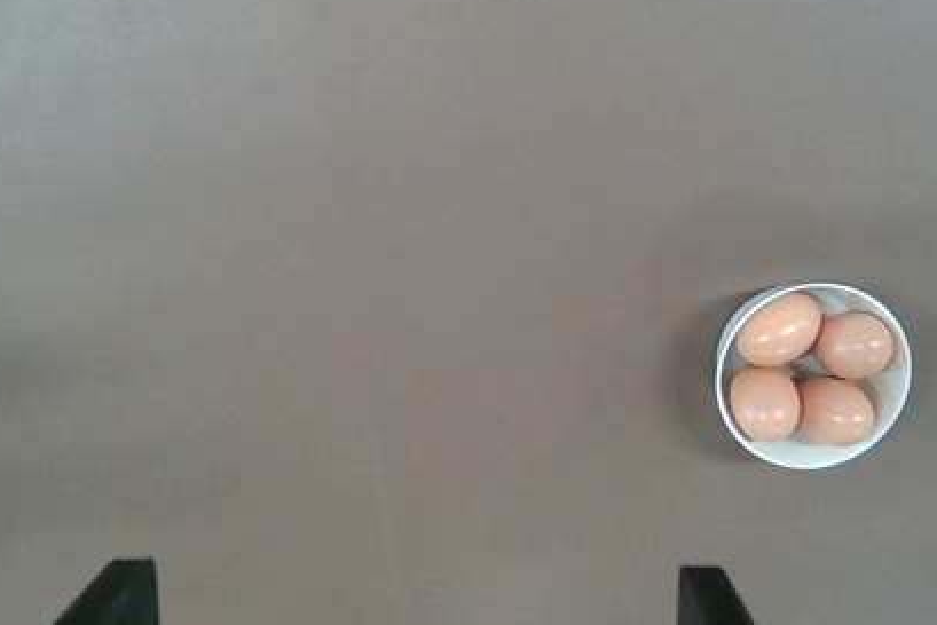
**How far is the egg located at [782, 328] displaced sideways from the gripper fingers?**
right 19.2 centimetres

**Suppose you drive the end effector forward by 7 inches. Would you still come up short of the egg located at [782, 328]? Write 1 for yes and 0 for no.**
1

